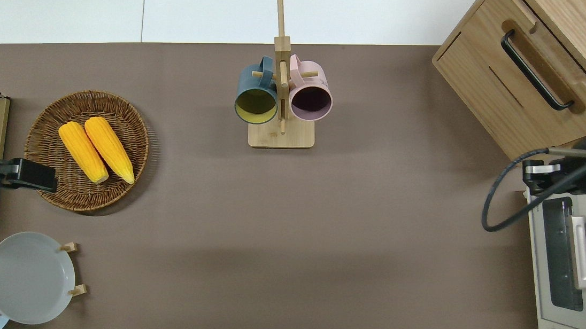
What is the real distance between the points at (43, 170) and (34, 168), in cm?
2.4
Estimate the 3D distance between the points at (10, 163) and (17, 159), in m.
0.043
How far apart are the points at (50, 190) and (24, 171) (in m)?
0.086
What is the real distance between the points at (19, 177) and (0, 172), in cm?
2.4
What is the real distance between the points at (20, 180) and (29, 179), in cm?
0.9
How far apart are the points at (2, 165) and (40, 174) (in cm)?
3.9
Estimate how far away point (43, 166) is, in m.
0.466
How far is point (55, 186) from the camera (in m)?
0.518
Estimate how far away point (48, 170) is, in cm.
47.5
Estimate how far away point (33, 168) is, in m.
0.451
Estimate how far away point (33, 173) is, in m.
0.452
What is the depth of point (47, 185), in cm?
47.2
